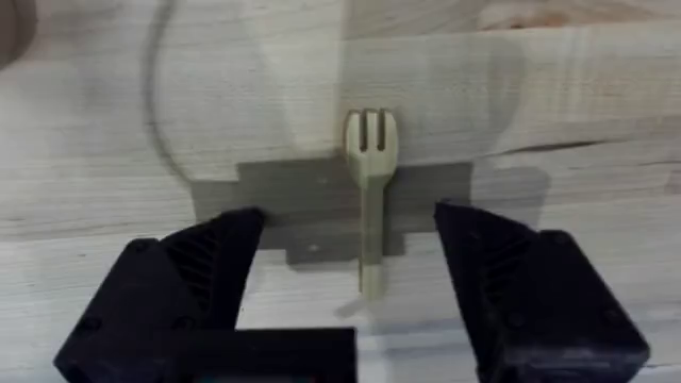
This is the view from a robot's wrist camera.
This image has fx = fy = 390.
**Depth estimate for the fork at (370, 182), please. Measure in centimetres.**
19.8 centimetres

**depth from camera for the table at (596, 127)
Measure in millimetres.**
197 millimetres

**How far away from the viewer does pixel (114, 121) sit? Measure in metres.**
0.183 metres

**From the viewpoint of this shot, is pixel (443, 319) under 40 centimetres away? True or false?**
True

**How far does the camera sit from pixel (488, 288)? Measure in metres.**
0.143 metres

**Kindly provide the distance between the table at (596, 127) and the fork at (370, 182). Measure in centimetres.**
11.8 centimetres

